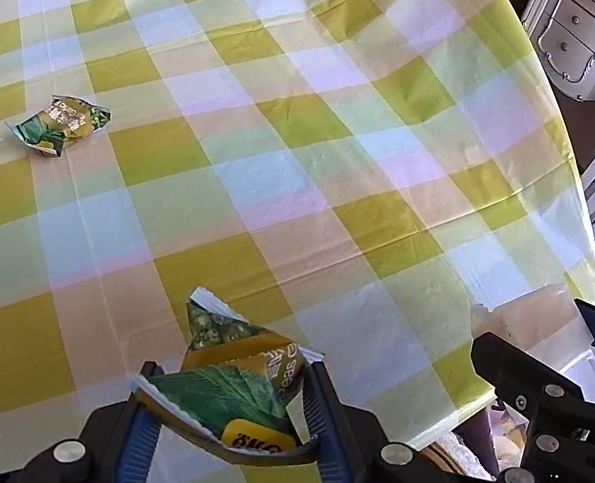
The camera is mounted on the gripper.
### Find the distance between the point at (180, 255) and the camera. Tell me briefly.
From where the picture was taken, the point at (180, 255) is about 21.5 centimeters away.

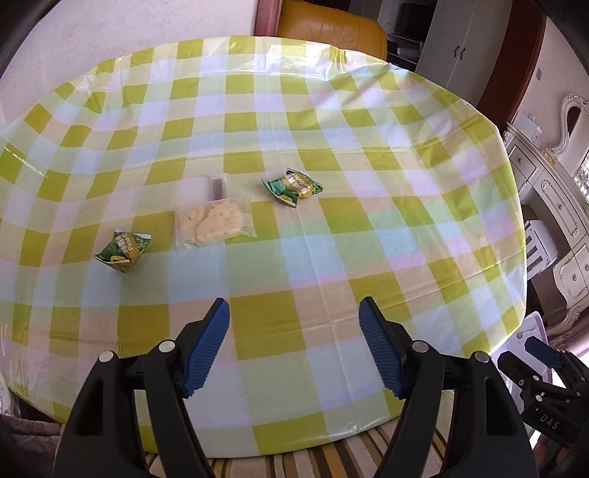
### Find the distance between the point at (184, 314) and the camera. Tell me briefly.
From where the picture was taken, the point at (184, 314) is about 17.3 centimeters away.

